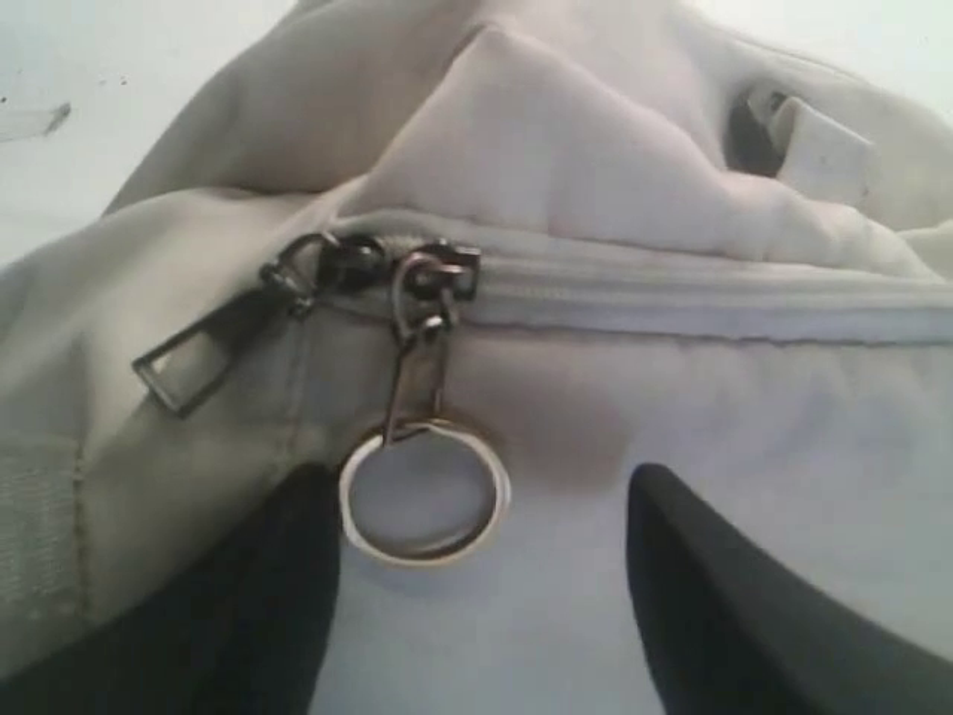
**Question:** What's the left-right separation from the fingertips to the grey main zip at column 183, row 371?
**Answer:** left: 44 millimeters

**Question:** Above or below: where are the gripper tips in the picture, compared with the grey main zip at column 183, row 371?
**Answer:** below

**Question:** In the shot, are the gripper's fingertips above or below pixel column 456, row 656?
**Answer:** above

